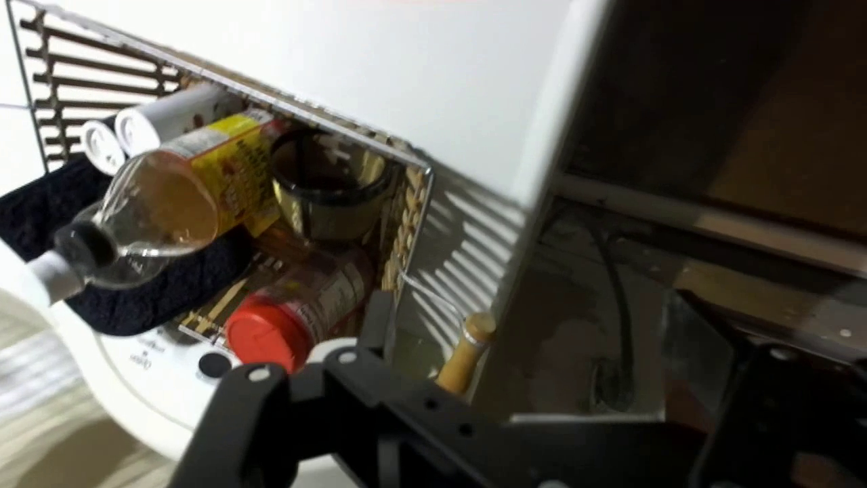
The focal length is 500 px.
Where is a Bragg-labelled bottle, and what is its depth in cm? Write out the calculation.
Location: (191, 188)
Edges: (140, 154), (178, 255)
Apparent size = sqrt((178 - 140)^2 + (255 - 154)^2) = 108 px
Real size ≈ 6.8 cm
Distance from the camera = focal length * real size / apparent size = 500 * 6.8 / 108 = 31.5 cm
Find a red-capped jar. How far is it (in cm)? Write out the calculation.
Location: (296, 314)
Edges: (240, 359), (367, 259)
Apparent size = sqrt((367 - 240)^2 + (359 - 259)^2) = 162 px
Real size ≈ 13.5 cm
Distance from the camera = focal length * real size / apparent size = 500 * 13.5 / 162 = 41.7 cm
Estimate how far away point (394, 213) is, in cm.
42.6
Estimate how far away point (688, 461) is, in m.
0.086
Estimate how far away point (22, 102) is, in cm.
54.5
